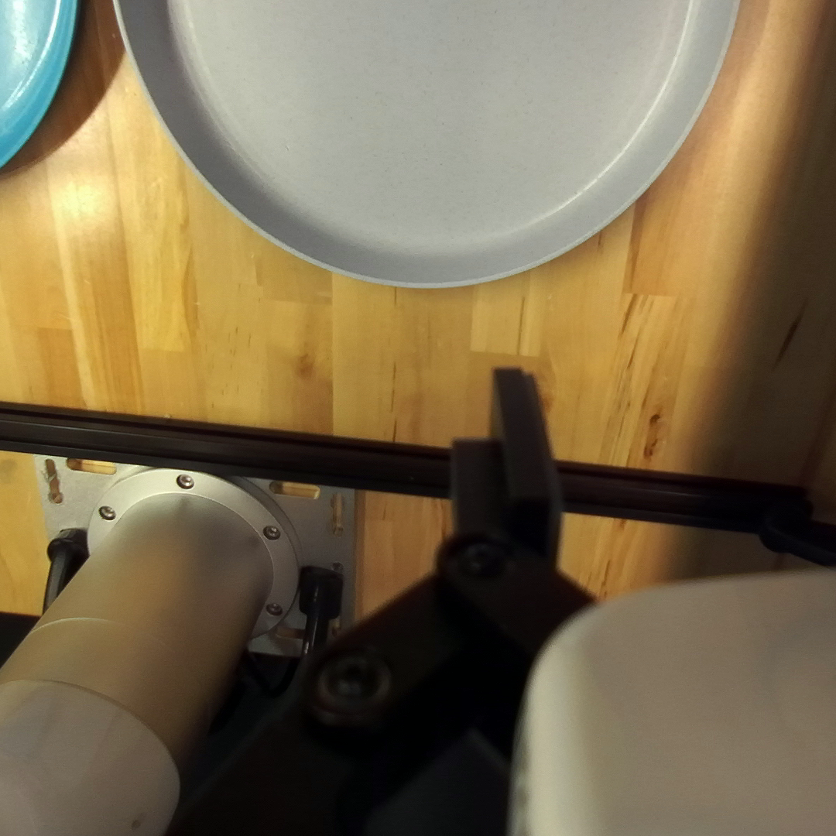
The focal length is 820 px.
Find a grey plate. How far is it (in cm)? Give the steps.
Pixel: (425, 135)
Edge pixels: (177, 143), (680, 143)
Size in pixels = 680 - 177 = 503 px
True size ≈ 21.5 cm
Distance = focal length · true size / size in pixels = 820 · 21.5 / 503 = 35.0 cm
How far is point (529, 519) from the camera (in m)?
0.11
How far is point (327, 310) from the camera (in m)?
0.41
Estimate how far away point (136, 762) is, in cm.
32.3
